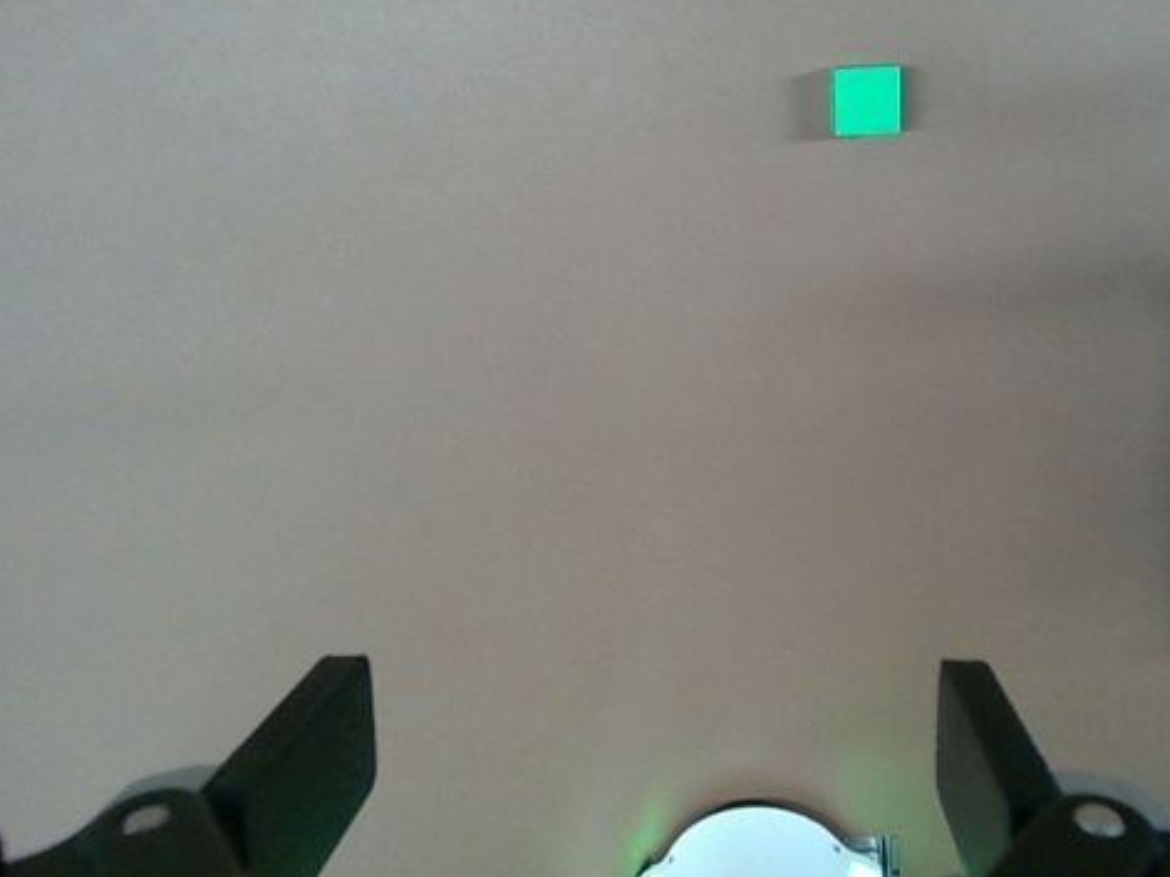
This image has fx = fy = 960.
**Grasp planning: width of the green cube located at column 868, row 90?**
About 3.5 centimeters across.

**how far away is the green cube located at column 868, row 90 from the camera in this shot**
About 50.6 centimeters from the camera.

